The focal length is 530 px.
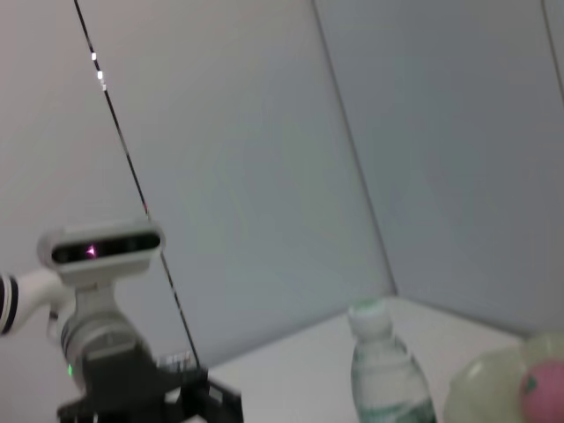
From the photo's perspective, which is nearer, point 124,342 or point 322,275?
point 124,342

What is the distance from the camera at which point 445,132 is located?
675 mm

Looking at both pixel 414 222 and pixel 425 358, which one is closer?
pixel 425 358

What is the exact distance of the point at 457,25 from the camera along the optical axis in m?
0.597

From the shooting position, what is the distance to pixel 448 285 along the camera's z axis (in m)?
0.789

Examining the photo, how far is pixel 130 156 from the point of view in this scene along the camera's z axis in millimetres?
811

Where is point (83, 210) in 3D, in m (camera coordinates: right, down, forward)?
(-0.301, -0.004, 0.791)

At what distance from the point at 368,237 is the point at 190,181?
0.322 meters

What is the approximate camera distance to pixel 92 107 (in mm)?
787

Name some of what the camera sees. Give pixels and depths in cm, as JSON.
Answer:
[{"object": "bottle", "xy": [383, 371], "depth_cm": 40.2}]

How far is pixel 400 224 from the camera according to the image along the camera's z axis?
851 millimetres

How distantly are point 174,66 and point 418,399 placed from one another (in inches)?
24.20

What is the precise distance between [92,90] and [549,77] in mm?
602

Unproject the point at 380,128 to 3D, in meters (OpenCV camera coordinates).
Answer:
(0.139, -0.128, 0.807)

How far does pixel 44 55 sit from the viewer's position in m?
0.764

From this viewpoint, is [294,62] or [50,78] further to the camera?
[294,62]

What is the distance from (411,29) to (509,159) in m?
0.206

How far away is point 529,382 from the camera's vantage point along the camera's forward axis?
1.573 ft
